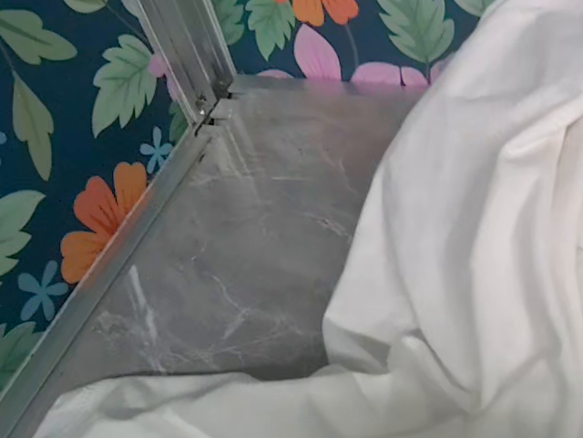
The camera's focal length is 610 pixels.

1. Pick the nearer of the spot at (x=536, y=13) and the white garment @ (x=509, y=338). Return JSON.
{"value": "white garment @ (x=509, y=338)"}
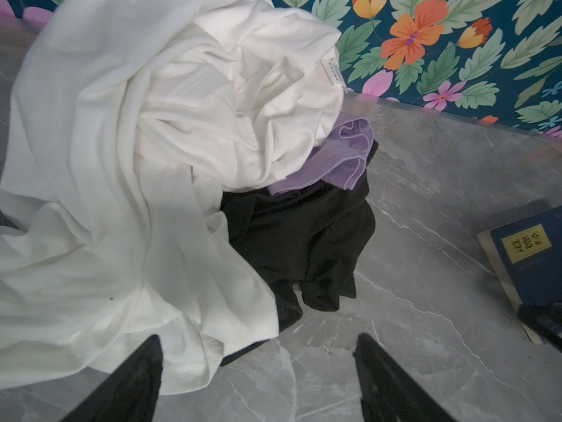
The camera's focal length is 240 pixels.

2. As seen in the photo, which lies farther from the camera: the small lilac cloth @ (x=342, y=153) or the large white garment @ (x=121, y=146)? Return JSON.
{"value": "small lilac cloth"}
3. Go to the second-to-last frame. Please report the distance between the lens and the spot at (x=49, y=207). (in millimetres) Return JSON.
{"value_mm": 442}
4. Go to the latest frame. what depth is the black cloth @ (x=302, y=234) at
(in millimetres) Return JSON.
{"value_mm": 194}
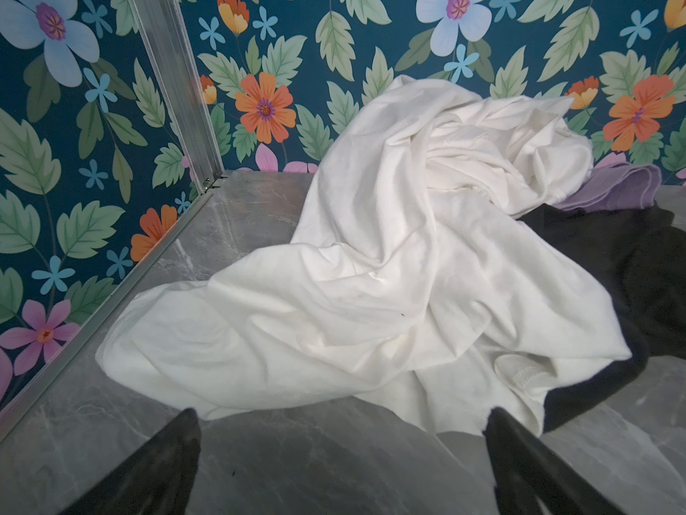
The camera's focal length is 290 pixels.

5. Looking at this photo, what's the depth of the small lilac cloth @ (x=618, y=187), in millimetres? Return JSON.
{"value_mm": 212}
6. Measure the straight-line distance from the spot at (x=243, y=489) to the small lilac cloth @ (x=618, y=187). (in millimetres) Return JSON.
{"value_mm": 313}
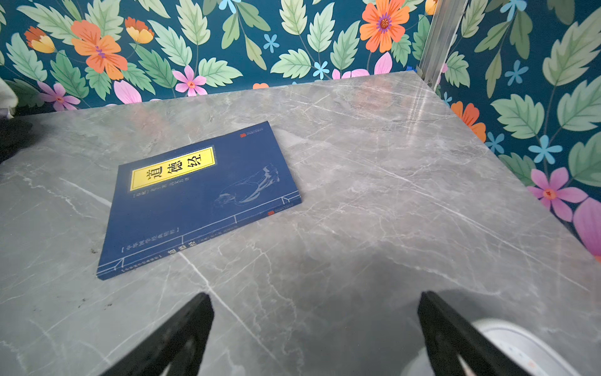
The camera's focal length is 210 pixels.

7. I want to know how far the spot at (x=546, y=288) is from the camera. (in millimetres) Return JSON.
{"value_mm": 162}
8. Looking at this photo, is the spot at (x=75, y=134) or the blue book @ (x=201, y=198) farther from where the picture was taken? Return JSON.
{"value": "spot at (x=75, y=134)"}
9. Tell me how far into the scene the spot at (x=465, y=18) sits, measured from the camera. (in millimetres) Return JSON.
{"value_mm": 347}
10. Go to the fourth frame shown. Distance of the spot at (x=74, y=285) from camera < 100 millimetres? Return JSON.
{"value": false}
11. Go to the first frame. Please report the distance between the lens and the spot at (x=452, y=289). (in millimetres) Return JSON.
{"value_mm": 230}
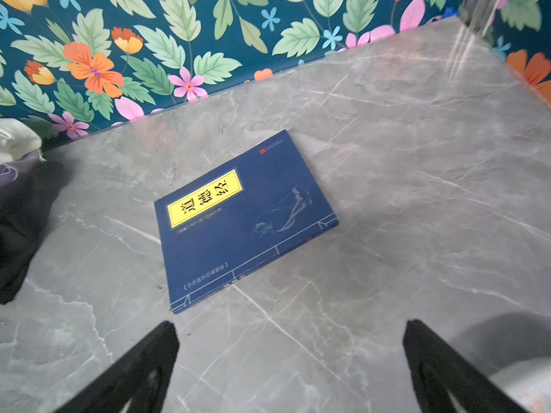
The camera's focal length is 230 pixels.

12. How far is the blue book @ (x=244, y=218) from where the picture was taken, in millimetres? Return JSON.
{"value_mm": 256}
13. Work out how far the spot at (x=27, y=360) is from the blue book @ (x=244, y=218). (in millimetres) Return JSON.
{"value_mm": 273}
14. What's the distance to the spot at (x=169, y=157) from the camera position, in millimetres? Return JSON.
{"value_mm": 351}
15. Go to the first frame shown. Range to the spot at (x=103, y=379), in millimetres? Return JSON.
{"value_mm": 332}
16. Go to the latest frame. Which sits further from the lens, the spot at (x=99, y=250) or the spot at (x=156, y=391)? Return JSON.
{"value": "spot at (x=99, y=250)"}
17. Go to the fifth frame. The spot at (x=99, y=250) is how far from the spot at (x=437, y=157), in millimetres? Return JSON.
{"value_mm": 415}
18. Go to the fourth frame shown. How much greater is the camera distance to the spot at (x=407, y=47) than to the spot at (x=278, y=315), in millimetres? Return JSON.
{"value_mm": 245}
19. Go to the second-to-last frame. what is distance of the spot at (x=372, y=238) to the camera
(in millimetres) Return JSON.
{"value_mm": 196}
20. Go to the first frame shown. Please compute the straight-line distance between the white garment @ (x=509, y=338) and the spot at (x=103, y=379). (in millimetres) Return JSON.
{"value_mm": 212}
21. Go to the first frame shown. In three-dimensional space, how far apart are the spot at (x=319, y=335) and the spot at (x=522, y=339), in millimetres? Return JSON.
{"value_mm": 128}
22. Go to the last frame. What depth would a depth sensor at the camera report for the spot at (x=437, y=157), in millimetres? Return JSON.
{"value_mm": 236}
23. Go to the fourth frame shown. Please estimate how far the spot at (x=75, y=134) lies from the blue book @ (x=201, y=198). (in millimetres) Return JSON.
{"value_mm": 287}
